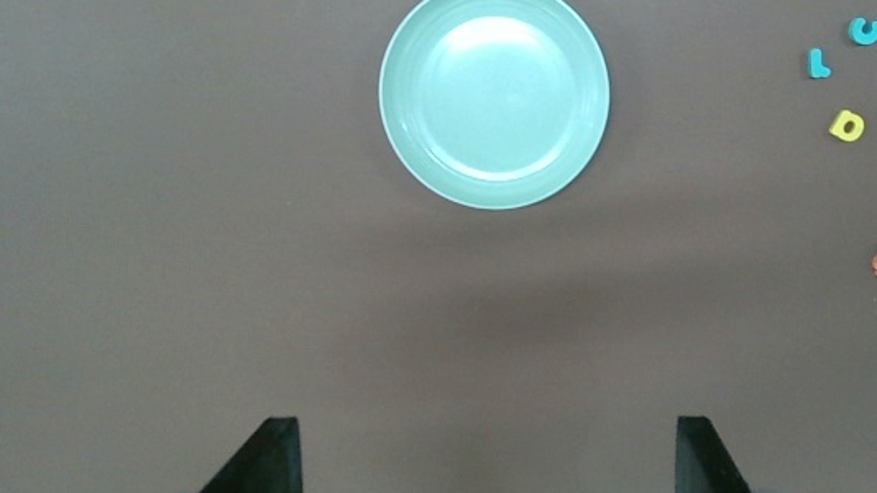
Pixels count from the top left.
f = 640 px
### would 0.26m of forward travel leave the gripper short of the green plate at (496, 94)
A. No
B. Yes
B

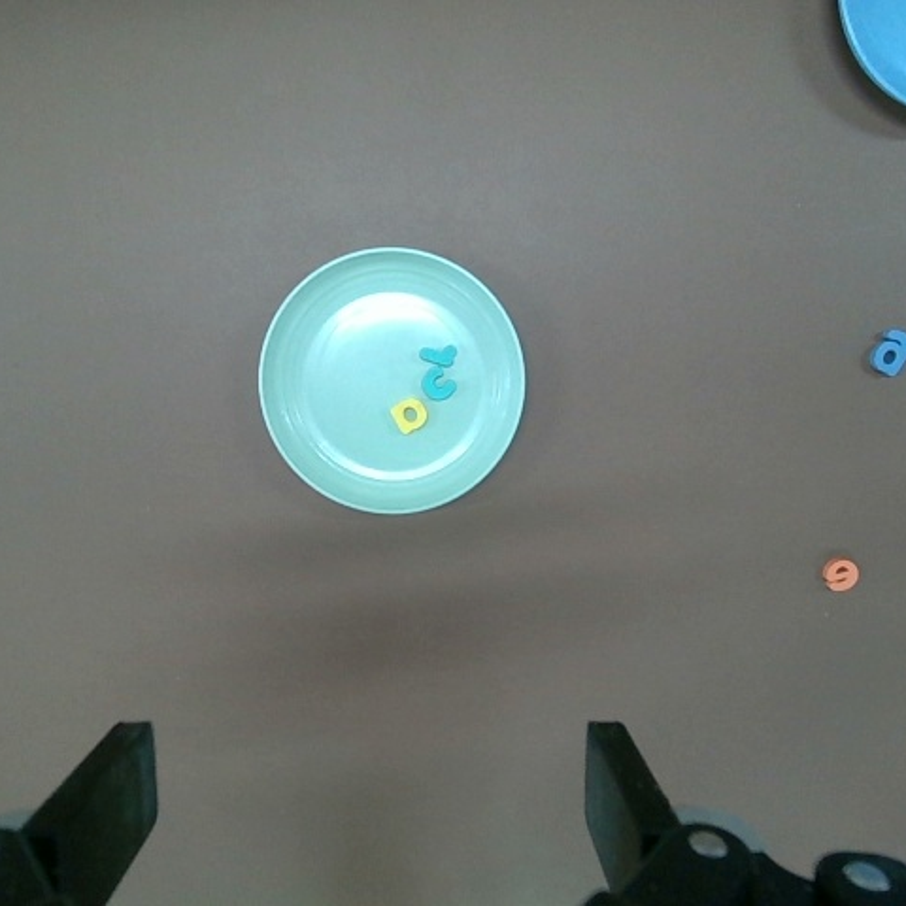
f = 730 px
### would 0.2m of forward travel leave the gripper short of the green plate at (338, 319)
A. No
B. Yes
B

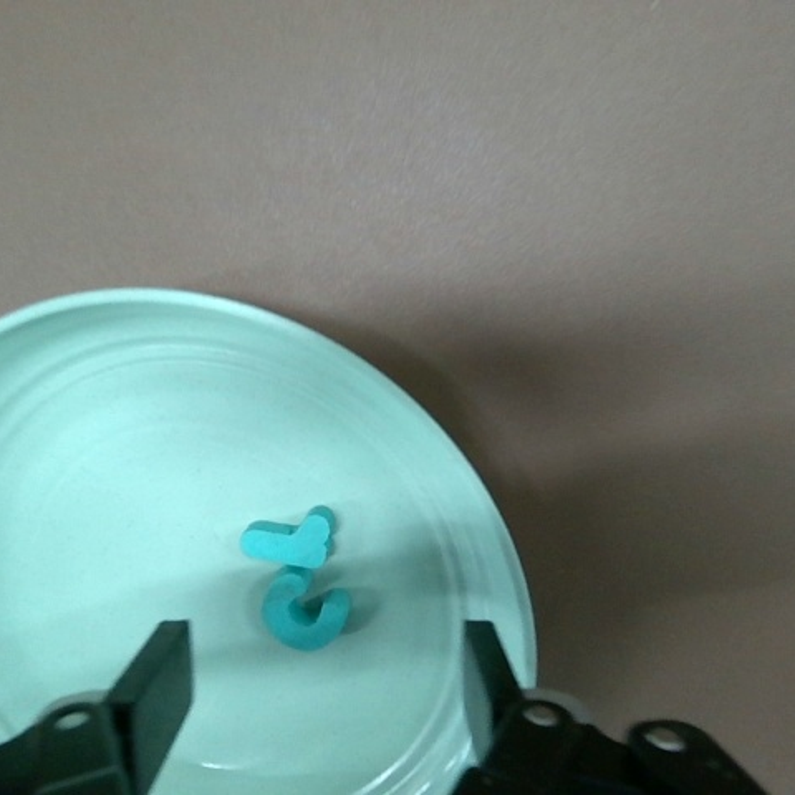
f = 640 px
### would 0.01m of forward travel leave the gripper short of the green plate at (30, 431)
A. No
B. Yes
B

